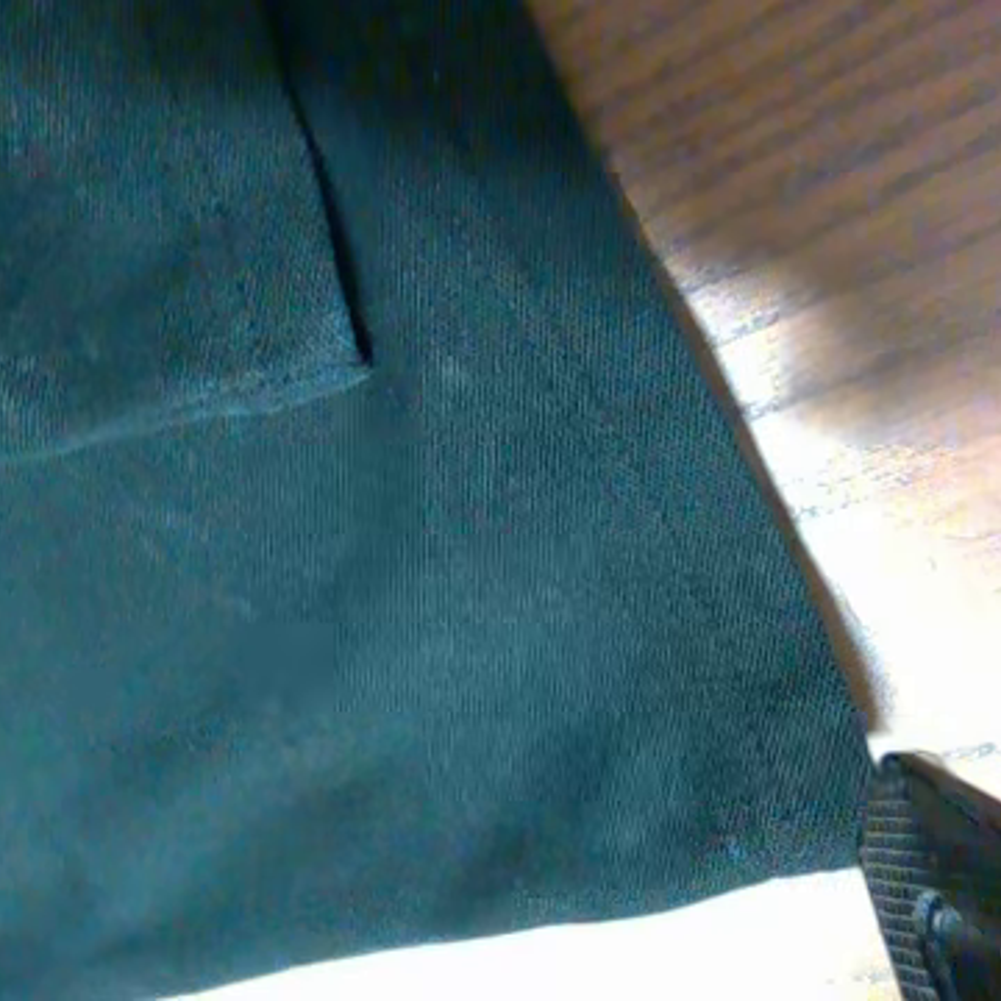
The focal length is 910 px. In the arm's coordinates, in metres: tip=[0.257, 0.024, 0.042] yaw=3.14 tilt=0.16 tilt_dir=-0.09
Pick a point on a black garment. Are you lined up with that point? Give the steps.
Black garment: at (362, 654)
Going straight down, the gripper lands at: (473, 570)
Gap right in the picture ≈ -0.019 m
Gap up in the picture ≈ -0.019 m
Picture right, in the arm's axes = (cos(yaw), sin(yaw)) = (cos(3.14), sin(3.14)) = (-1.000, 0.002)
Picture up, in the arm's axes = (-sin(yaw), cos(yaw)) = (-0.002, -1.000)
Move = gap right × picture right + gap up × picture up = -0.019 × (-1.000, 0.002) + (-0.019) × (-0.002, -1.000) = (0.019, 0.019) m
Target = tip + move = (0.257, 0.024) + (0.019, 0.019) = (0.276, 0.043) m
Length of the move = √(0.019² + 0.019²) = 0.027 m
Lined up (within 0.02 m)? 0.027 ≥ 0.02, so no
